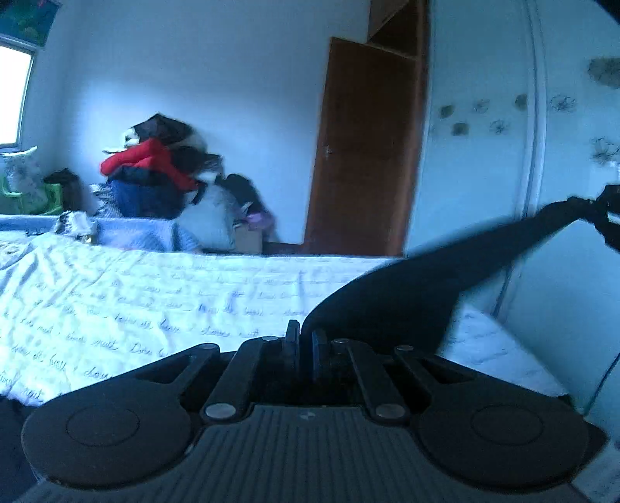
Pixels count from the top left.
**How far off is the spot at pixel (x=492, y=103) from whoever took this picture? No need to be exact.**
820 millimetres

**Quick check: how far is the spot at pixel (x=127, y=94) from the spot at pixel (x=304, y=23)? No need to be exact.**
1745 millimetres

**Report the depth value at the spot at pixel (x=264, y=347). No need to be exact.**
96 millimetres

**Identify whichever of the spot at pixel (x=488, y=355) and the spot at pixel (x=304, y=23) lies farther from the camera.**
the spot at pixel (x=304, y=23)

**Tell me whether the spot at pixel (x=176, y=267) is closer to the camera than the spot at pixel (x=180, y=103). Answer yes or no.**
yes

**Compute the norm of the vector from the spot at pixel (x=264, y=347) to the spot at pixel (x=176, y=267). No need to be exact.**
626 millimetres

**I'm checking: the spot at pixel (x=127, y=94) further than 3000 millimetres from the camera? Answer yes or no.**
no

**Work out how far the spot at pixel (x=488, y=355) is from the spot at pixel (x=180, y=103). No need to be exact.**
2706 millimetres

